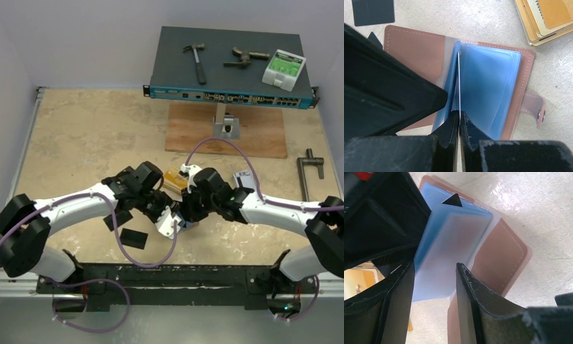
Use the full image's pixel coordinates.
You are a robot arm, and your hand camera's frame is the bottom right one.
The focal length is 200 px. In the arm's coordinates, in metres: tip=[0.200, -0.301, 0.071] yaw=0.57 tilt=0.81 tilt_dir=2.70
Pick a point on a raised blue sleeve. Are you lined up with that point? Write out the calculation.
Raised blue sleeve: pixel (449, 242)
Spot straight below the gripper: (443, 262)
Gap right in the image: about 0.004 m
Gap up in the image: about 0.018 m
Image right, in the arm's axes = (cos(yaw), sin(yaw)) = (cos(0.57), sin(0.57)) = (0.842, 0.540)
Image up, in the arm's axes = (-sin(yaw), cos(yaw)) = (-0.540, 0.842)
Move = gap right * image right + gap up * image up = 0.004 * (0.842, 0.540) + 0.018 * (-0.540, 0.842) = (-0.006, 0.017) m
Goal = tip + move = (0.200, -0.301) + (-0.006, 0.017) = (0.194, -0.284) m
Distance to move = sqrt((-0.006)^2 + 0.017^2) = 0.018 m
Lined up (within 0.02 m)? 0.018 < 0.02, so yes
